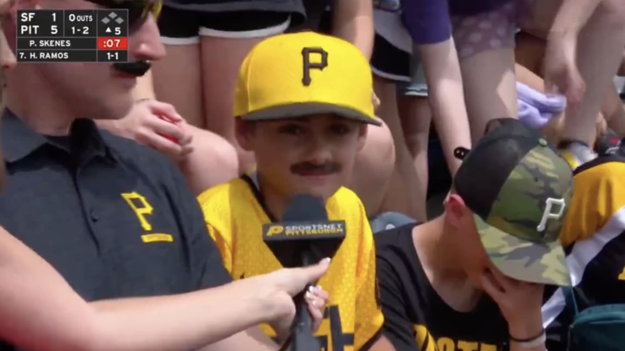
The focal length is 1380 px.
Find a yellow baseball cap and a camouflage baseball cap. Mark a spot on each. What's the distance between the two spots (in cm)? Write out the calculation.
Yellow baseball cap: pixel (304, 79), depth ≈ 178.2 cm
Camouflage baseball cap: pixel (518, 201), depth ≈ 190.6 cm
Gap in the image plane ≈ 33.5 cm
Depth gap = 190.6 - 178.2 = 12.4 cm
Distance = √(gap in the image plane² + depth gap²) = √(33.5² + 12.4²) = 35.7 cm
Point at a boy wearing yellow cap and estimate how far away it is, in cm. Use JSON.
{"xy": [306, 159], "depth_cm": 177.9}
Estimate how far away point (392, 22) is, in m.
2.405
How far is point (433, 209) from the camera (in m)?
2.644
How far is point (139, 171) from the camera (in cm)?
159.4
